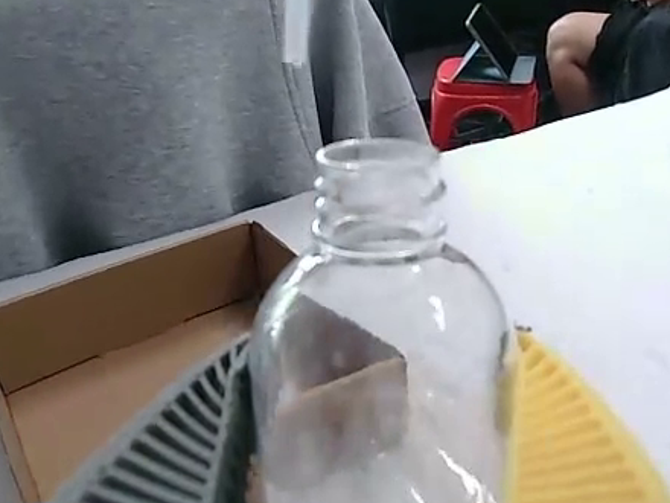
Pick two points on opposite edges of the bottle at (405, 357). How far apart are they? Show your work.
True size ≈ 4.1 cm
Edges: (250, 357), (512, 357)
Size in the image = 512 - 250 = 262 px
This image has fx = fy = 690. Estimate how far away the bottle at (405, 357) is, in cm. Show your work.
Depth = focal length · true size / size in the image = 690 · 4.1 / 262 = 10.8 cm
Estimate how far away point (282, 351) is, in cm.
10.6
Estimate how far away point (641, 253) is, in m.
0.441
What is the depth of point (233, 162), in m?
0.526
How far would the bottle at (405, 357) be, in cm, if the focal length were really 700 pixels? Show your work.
Depth = focal length · true size / size in the image = 700 · 4.1 / 262 = 11.0 cm
